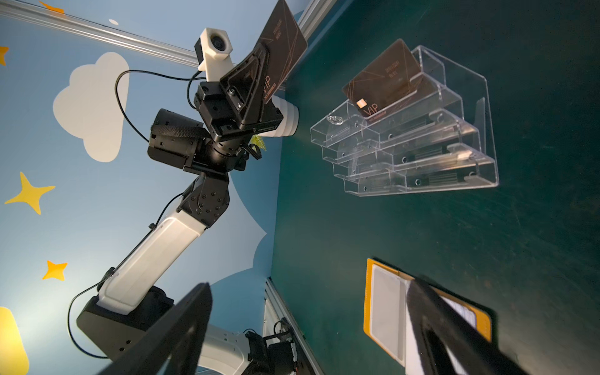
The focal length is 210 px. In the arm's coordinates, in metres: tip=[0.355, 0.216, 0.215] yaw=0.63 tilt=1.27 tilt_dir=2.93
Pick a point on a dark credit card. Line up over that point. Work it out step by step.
Dark credit card: at (285, 42)
Going straight down, the gripper lands at: (521, 268)
Offset right in the image ≈ -0.053 m
Offset up in the image ≈ 0.195 m
Image right, in the arm's axes = (cos(yaw), sin(yaw)) = (cos(0.63), sin(0.63)) = (0.808, 0.589)
Image up, in the arm's axes = (-sin(yaw), cos(yaw)) = (-0.589, 0.808)
Move = offset right × image right + offset up × image up = -0.053 × (0.808, 0.589) + 0.195 × (-0.589, 0.808) = (-0.158, 0.126) m
New position = tip + move = (0.355, 0.216) + (-0.158, 0.126) = (0.197, 0.342) m
Length of the move = √((-0.158)² + 0.126²) = 0.202 m
Lined up before the move (within 0.02 m)? 0.202 ≥ 0.02, so no
